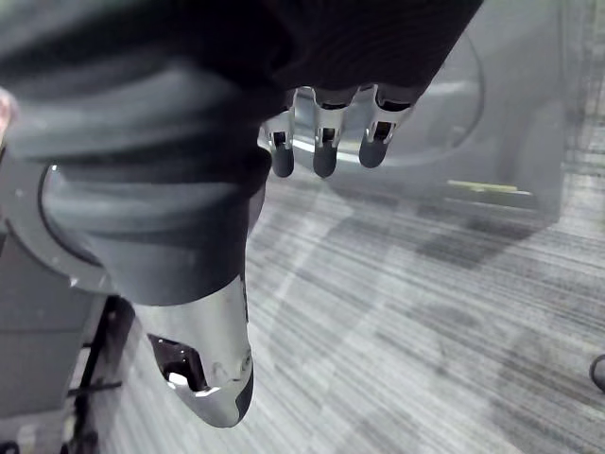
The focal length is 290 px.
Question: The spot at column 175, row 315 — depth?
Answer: 64 mm

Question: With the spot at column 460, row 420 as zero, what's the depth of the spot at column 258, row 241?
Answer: 504 mm

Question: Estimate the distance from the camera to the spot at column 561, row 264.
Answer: 476 mm

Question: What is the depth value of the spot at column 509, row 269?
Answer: 523 mm

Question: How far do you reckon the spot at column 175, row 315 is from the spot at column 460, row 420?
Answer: 657 mm

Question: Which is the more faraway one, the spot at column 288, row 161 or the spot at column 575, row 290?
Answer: The spot at column 575, row 290

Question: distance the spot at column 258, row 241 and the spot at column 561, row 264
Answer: 805 mm

